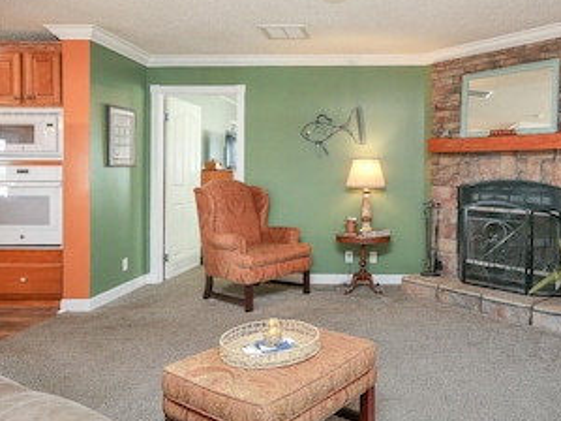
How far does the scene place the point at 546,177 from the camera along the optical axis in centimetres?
494

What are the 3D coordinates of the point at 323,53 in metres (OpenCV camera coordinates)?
(0.46, -1.57, 6.13)

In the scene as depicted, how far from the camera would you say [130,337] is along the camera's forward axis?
4194 mm

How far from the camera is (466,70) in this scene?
567 cm

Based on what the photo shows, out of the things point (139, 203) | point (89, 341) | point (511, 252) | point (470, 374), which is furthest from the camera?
point (139, 203)

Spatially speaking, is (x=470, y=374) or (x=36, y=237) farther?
(x=36, y=237)

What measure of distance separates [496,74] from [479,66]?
221 millimetres

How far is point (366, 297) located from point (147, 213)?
2.57 m

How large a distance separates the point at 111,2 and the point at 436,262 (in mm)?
3709

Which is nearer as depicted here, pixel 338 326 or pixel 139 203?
pixel 338 326

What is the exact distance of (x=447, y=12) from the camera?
15.1ft

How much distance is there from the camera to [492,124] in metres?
5.41

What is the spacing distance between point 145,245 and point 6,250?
145 centimetres

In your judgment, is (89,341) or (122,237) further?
(122,237)

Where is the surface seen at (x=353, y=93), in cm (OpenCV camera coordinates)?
(79, -121, 624)

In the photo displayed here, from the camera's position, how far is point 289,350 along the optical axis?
2171 millimetres

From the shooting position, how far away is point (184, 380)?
6.56 feet

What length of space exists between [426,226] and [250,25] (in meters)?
2.62

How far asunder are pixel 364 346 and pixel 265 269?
2.82 metres

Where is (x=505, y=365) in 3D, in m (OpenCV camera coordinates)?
(1.41, 0.96, 3.41)

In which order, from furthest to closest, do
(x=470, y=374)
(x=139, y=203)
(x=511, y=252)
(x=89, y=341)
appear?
1. (x=139, y=203)
2. (x=511, y=252)
3. (x=89, y=341)
4. (x=470, y=374)

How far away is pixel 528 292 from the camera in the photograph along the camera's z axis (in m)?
4.79

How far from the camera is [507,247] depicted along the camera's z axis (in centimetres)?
511
